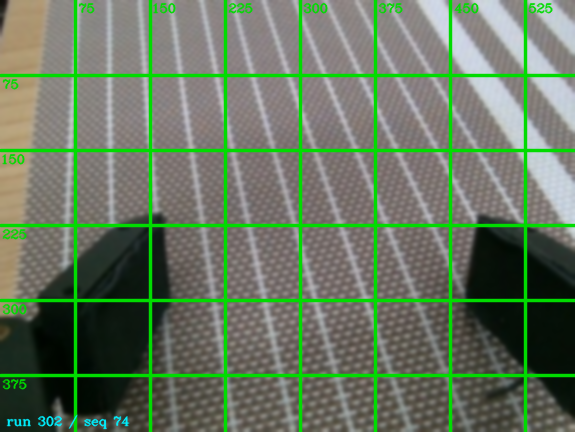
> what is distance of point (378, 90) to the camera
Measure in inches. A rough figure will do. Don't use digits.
five inches
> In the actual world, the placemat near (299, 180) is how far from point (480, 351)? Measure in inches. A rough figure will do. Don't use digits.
three inches
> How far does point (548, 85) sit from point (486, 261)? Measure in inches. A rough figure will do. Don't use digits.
four inches
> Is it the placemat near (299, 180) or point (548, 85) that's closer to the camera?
the placemat near (299, 180)
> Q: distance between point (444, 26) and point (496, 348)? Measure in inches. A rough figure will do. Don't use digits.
five inches
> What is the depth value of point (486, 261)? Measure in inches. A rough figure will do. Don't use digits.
three inches
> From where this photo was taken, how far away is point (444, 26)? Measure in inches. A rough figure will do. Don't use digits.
six inches
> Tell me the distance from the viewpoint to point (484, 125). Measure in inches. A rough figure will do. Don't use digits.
five inches
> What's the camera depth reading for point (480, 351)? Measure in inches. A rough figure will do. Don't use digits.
four inches
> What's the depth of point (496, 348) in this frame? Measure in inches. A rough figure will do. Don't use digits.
four inches
